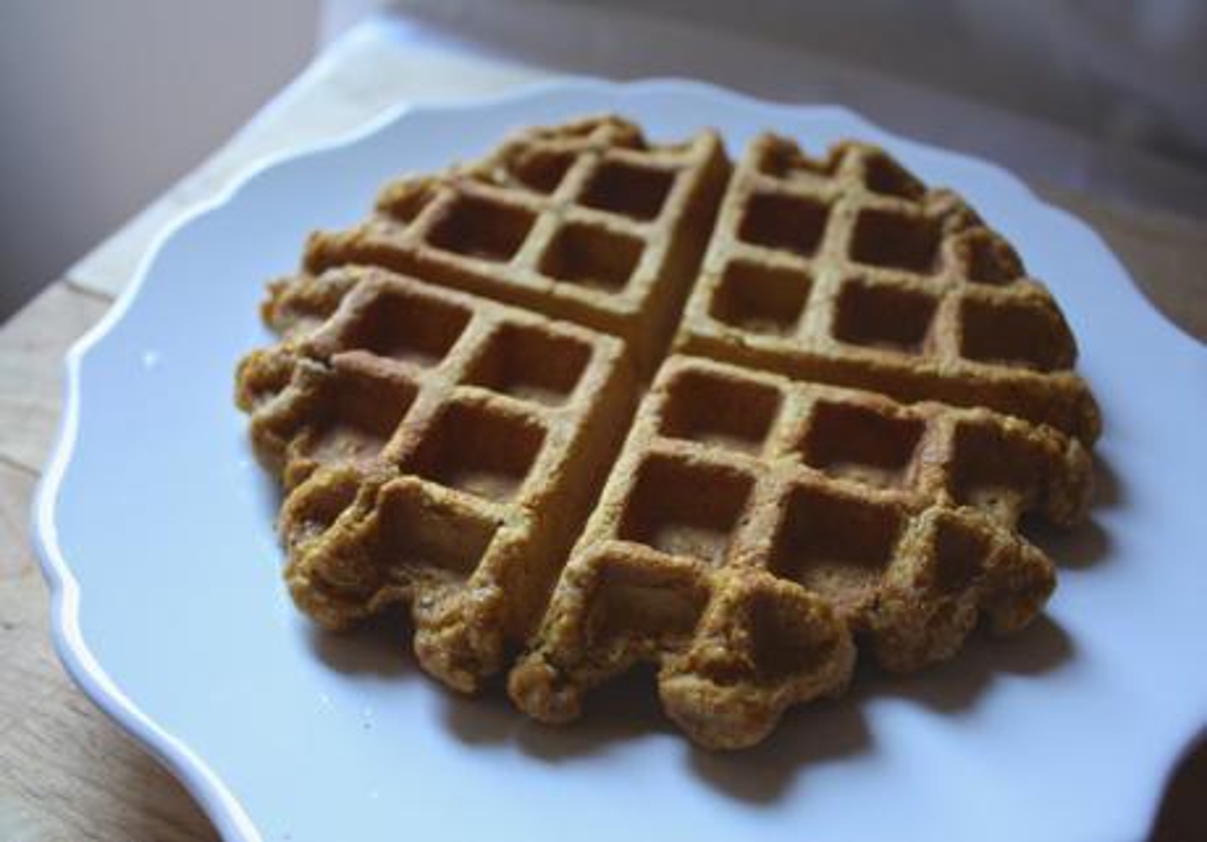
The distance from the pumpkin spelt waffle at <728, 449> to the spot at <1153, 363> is 4.0 inches.
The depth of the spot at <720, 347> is 16.8 inches.
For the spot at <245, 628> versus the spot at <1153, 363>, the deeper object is the spot at <1153, 363>.
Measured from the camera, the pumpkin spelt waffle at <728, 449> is 16.3 inches away.
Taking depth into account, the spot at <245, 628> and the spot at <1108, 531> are 6.8 inches apart.
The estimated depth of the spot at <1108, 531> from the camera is 15.8 inches.
